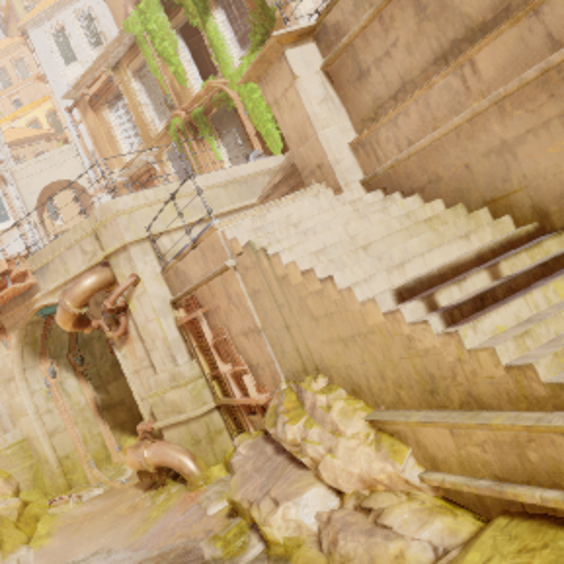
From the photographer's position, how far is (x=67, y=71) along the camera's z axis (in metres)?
42.5

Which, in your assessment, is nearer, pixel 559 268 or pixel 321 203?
pixel 559 268

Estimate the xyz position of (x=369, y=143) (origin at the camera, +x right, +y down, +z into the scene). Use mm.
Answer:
(1351, -2256, 10759)

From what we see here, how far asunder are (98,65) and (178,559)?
2309 centimetres

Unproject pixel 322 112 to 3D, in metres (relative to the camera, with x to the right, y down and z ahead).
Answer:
(0.61, -2.88, 11.07)

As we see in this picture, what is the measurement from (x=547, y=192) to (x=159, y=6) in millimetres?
20323

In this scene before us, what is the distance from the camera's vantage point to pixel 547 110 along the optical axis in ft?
26.3

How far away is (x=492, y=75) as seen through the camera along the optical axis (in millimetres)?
8441

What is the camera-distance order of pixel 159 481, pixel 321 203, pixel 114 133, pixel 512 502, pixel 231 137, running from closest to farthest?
pixel 512 502, pixel 321 203, pixel 159 481, pixel 231 137, pixel 114 133

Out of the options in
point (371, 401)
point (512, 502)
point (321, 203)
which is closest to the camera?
point (512, 502)

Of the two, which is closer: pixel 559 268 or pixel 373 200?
pixel 559 268

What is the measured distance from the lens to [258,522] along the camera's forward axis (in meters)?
8.72

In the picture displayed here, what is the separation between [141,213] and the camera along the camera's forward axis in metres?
13.8

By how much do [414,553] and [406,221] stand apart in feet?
15.2

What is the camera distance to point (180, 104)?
25.1m

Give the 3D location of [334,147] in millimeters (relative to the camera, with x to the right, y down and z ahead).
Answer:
(809, -2271, 11034)

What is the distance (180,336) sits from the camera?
13554mm

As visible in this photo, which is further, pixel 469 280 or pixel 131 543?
pixel 131 543

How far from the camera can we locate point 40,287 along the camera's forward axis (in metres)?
15.1

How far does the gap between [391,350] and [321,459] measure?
215cm

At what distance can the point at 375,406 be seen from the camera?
27.3ft

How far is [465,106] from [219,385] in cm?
707

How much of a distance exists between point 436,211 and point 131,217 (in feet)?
22.2
